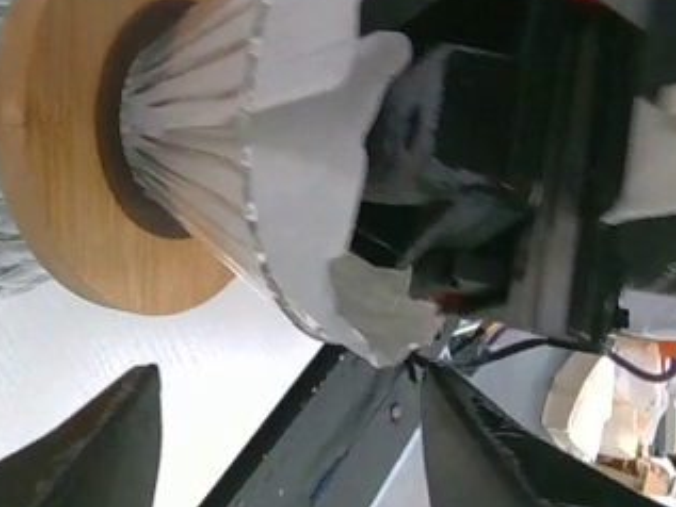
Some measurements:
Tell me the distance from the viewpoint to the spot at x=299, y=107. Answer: around 5.9 inches
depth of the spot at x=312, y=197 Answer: around 5.9 inches
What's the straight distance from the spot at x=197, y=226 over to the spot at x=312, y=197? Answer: around 1.6 inches
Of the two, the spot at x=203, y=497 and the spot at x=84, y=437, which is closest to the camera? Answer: the spot at x=84, y=437
